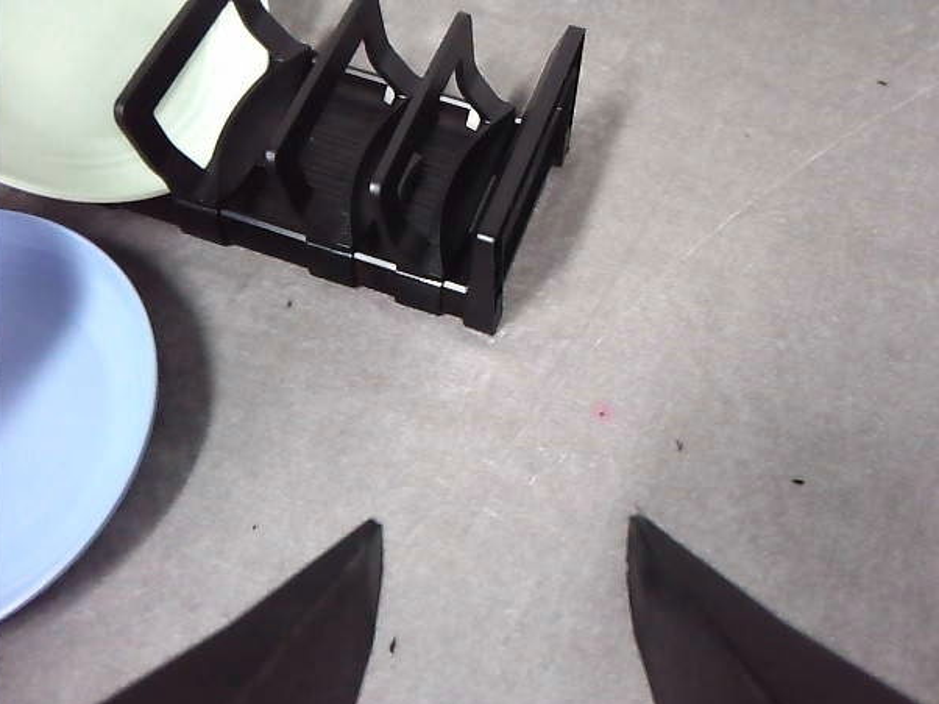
Query: What planar nudge makes the fingers point straight at the rack at <395, 174>? Tell me briefly.
Result: Jog 4.3 cm left and 4.4 cm up.
Query: From the tips of the fingers, how far forward along the approach axis is the blue plate at <55, 406>? Tell me briefly.
Result: It's 18.6 cm.
Query: How big a vertical shift, in the gripper's own frame, aims the gripper at the green plate at <70, 111>? Tell me briefly.
Result: 6.7 cm up in the tool frame.
Query: Looking at the image, does the blue plate at <55, 406> sit to the right of the end effector?
Result: no
Query: For alignment with the green plate at <70, 111>, would you move the gripper left or right? Tell me briefly.
Result: Left!
